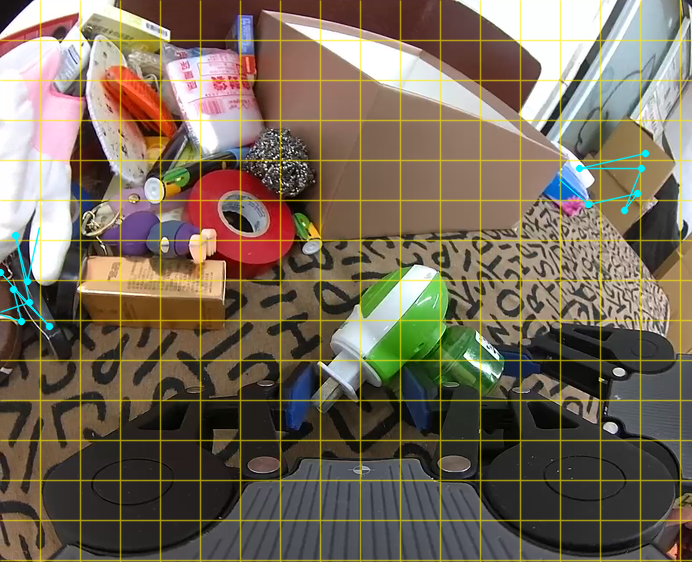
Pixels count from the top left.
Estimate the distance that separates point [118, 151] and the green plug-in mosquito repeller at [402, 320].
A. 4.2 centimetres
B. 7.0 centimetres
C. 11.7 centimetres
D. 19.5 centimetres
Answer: D
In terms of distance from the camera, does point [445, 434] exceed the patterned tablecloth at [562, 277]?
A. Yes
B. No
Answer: B
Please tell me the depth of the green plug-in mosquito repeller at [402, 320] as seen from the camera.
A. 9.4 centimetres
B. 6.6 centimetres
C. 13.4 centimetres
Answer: C
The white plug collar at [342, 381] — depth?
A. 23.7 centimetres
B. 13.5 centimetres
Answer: B
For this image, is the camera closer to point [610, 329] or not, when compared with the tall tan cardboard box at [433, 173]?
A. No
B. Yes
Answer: B
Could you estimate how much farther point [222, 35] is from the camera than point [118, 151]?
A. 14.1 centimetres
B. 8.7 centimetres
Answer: A
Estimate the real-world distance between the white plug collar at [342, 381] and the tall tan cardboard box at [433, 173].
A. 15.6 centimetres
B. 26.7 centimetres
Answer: A
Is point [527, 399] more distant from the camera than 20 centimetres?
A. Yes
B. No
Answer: B
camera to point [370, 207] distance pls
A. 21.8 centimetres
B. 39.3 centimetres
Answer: A
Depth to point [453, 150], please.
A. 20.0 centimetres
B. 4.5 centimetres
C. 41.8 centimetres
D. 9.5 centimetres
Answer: A
